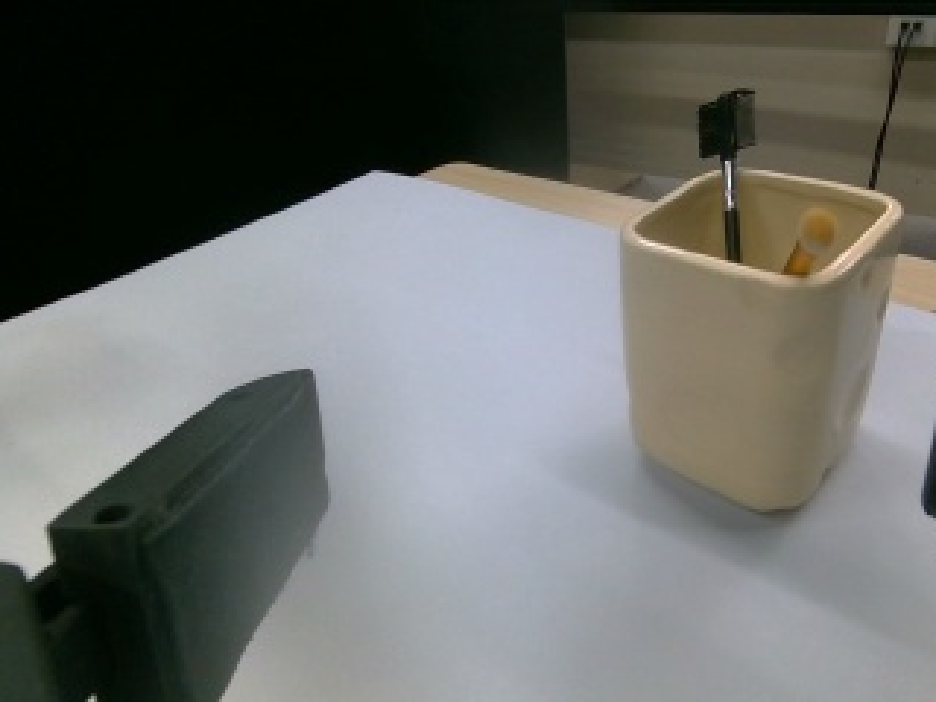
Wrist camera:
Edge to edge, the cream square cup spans 9.6 centimeters.
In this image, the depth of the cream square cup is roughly 20.6 centimeters.
